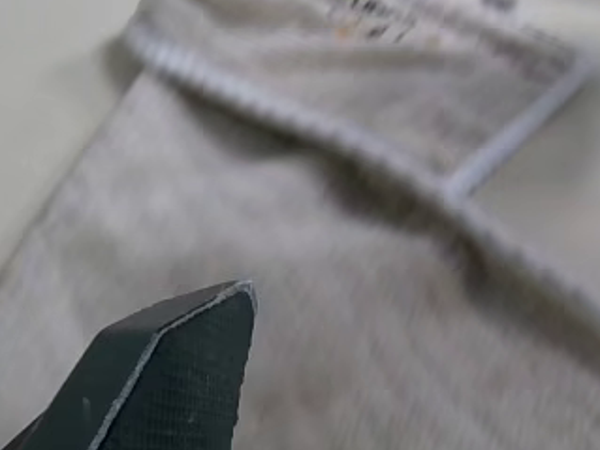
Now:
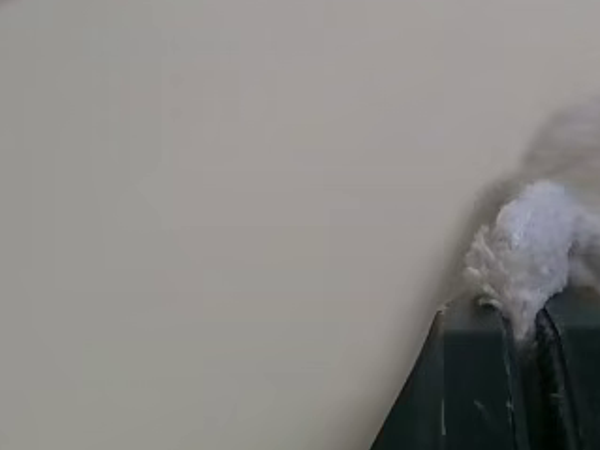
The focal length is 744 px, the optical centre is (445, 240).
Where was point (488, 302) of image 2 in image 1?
on the gripper
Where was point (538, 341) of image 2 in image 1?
on the gripper
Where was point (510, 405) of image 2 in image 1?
on the gripper
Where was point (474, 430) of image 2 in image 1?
on the gripper
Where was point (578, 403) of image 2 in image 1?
on the gripper
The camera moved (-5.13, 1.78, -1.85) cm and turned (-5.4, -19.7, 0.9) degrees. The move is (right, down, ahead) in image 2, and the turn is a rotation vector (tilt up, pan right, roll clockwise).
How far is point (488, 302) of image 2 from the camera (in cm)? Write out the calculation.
In image 1: it moves with the camera, so can't triangulate
Depth by eye ≈ 8.4 cm
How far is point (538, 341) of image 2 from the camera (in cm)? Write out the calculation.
In image 1: it moves with the camera, so can't triangulate
Depth by eye ≈ 8.0 cm
